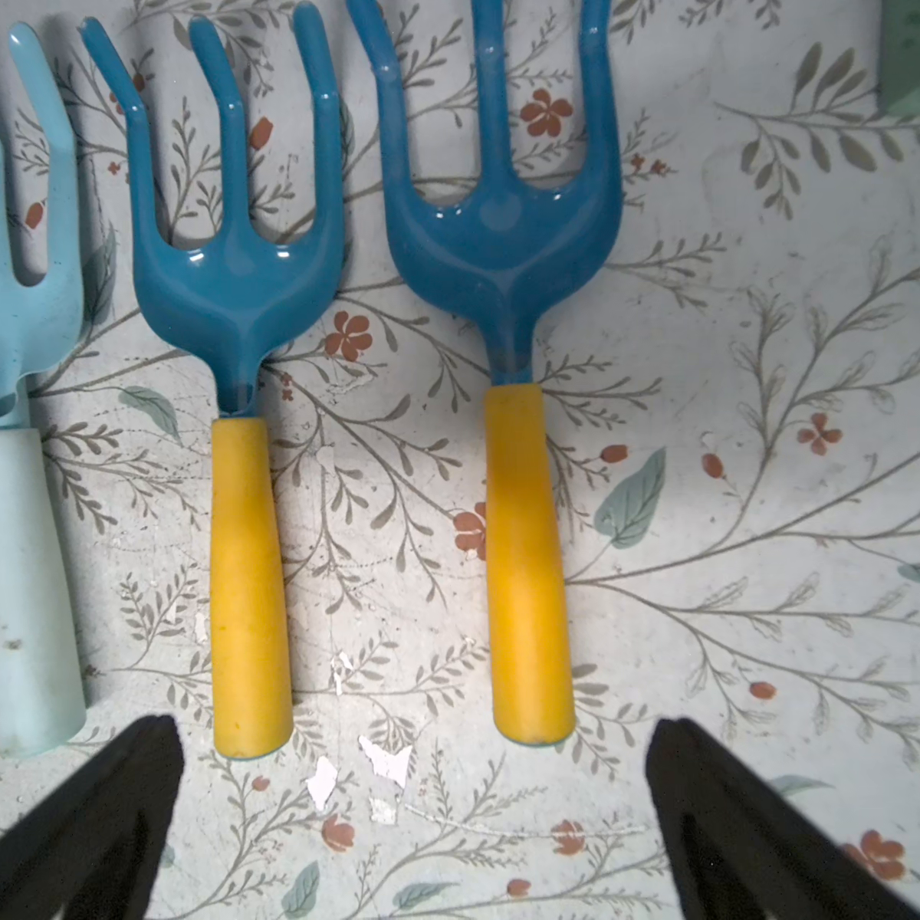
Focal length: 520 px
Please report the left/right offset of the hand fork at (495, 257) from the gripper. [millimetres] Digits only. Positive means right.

22

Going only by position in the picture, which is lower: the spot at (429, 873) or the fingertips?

the spot at (429, 873)

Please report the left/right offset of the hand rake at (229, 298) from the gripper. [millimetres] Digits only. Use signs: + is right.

-65

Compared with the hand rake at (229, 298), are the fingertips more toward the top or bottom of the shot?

bottom

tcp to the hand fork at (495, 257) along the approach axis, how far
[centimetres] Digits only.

10.9

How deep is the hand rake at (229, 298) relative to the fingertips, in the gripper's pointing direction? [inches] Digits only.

4.4

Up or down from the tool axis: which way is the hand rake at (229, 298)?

up

